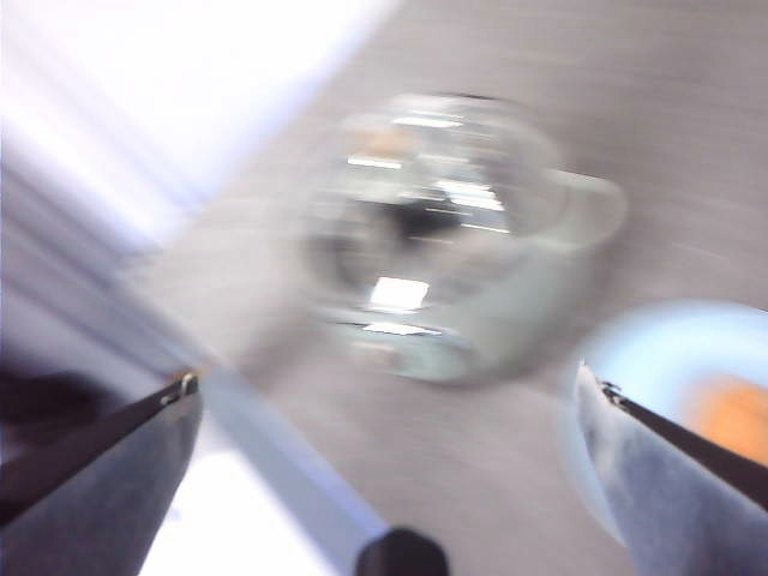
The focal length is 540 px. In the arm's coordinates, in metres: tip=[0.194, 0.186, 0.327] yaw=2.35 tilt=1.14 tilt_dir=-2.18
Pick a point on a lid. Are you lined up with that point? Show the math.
Lid: pixel (426, 216)
Where the gripper would land, going straight down: below the image
Gap right in the image ≈ -0.058 m
Gap up in the image ≈ 0.360 m
Image right, in the arm's axes = (cos(yaw), sin(yaw)) = (cos(2.35), sin(2.35)) = (-0.703, 0.711)
Image up, in the arm's axes = (-sin(yaw), cos(yaw)) = (-0.711, -0.703)
Move = gap right · image right + gap up · image up = -0.058 · (-0.703, 0.711) + 0.360 · (-0.711, -0.703) = (-0.215, -0.294) m
Target = tip + move = (0.194, 0.186) + (-0.215, -0.294) = (-0.021, -0.108) m
Distance to move = √((-0.215)² + (-0.294)²) = 0.364 m
Lined up (within 0.02 m)? 0.364 ≥ 0.02, so no
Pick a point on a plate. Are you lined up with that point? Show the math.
Plate: pixel (672, 361)
Where the gripper would land, going straight down: below the image
Gap right in the image ≈ 0.119 m
Gap up in the image ≈ 0.169 m
Image right, in the arm's axes = (cos(yaw), sin(yaw)) = (cos(2.35), sin(2.35)) = (-0.703, 0.711)
Image up, in the arm's axes = (-sin(yaw), cos(yaw)) = (-0.711, -0.703)
Move = gap right · image right + gap up · image up = 0.119 · (-0.703, 0.711) + 0.169 · (-0.711, -0.703) = (-0.204, -0.034) m
Target = tip + move = (0.194, 0.186) + (-0.204, -0.034) = (-0.010, 0.152) m
Distance to move = √((-0.204)² + (-0.034)²) = 0.207 m
Lined up (within 0.02 m)? 0.207 ≥ 0.02, so no
